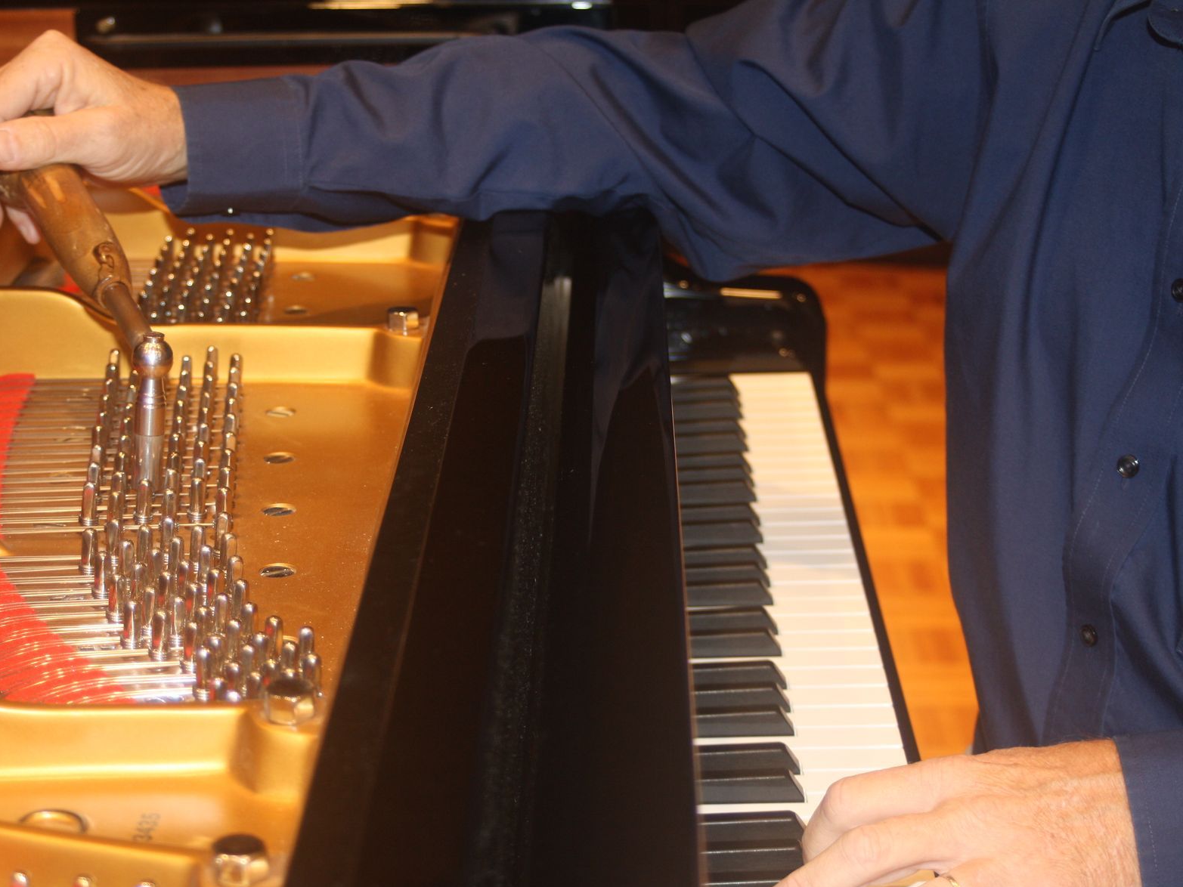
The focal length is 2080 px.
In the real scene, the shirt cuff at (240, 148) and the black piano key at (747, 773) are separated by 58 centimetres, point to point.
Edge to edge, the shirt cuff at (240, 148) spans 12 centimetres.
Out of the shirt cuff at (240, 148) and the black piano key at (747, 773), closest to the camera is the black piano key.
